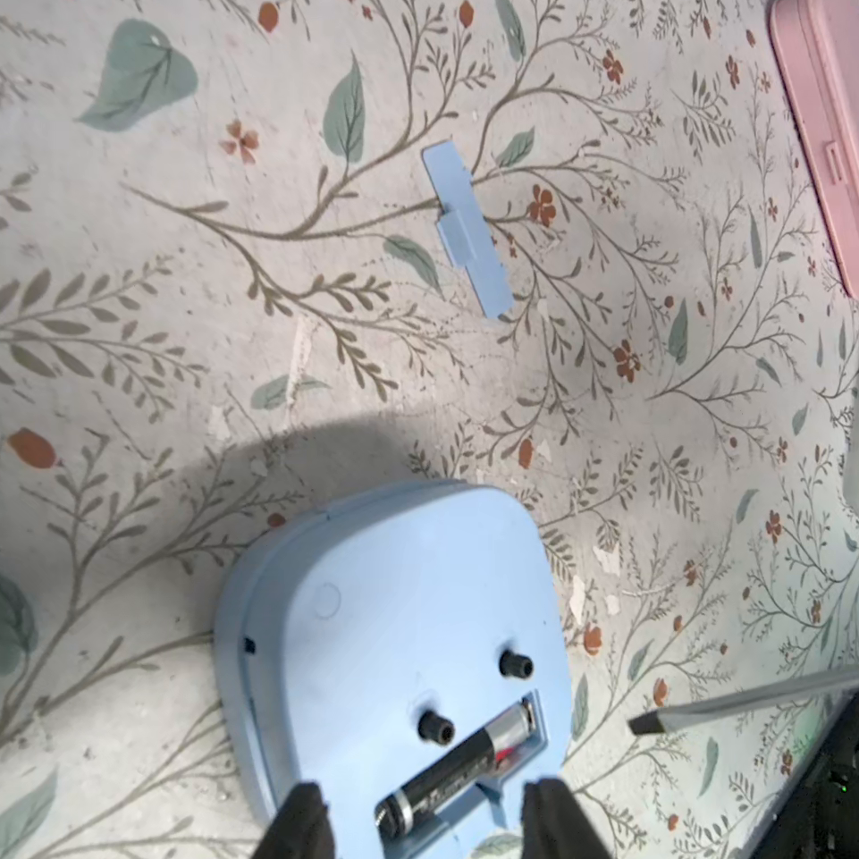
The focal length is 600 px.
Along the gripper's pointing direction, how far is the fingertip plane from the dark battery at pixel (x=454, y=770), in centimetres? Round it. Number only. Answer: 4
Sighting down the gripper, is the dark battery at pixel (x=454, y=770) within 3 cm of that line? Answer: no
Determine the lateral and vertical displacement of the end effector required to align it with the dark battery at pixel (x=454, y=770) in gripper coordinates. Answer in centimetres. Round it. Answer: right by 1, down by 4
